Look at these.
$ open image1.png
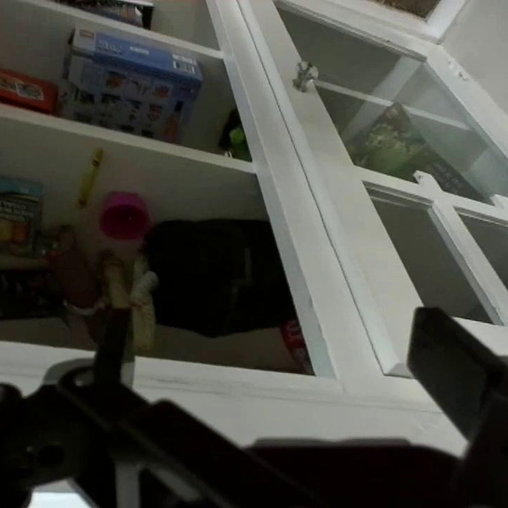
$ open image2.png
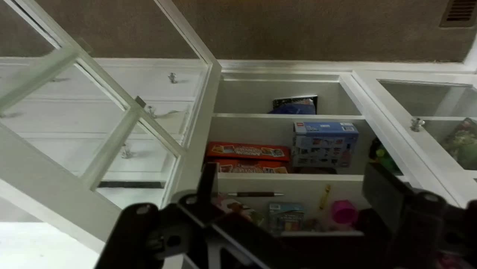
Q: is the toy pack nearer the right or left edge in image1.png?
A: Left.
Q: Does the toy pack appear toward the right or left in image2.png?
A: Right.
